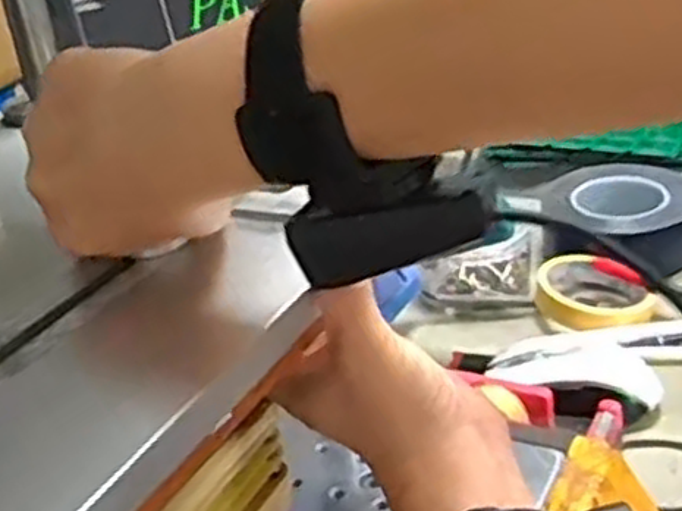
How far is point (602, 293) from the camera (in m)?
0.777
